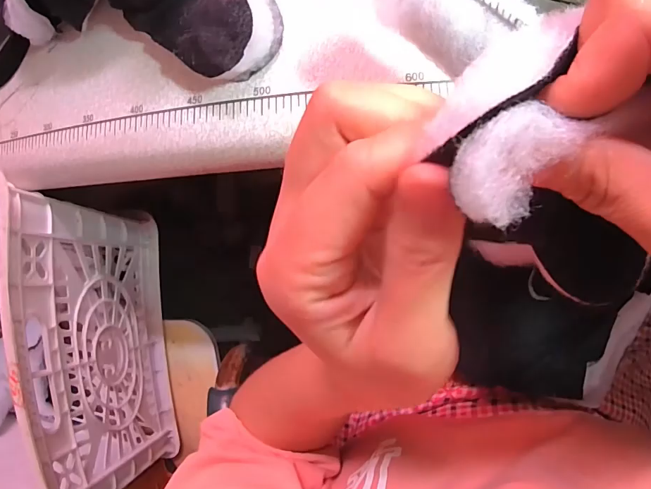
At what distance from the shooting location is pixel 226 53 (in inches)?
9.69

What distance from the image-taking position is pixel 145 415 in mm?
488

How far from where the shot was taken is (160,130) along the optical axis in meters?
0.287

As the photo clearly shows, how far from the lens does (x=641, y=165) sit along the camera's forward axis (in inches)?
3.03

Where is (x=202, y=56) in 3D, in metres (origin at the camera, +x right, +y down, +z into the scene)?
(-0.082, -0.114, 0.248)

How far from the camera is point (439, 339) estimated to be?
11.3 centimetres

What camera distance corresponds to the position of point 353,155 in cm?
9.9

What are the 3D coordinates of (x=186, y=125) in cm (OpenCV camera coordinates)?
(-9.9, -7.8, 28.4)

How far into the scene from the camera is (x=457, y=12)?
0.160 meters

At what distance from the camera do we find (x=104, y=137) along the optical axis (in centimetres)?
29.6

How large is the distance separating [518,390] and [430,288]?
0.267 m

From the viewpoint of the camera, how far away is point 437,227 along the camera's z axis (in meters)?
0.099

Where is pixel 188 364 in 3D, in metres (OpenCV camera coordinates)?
(-0.184, 0.160, 0.537)
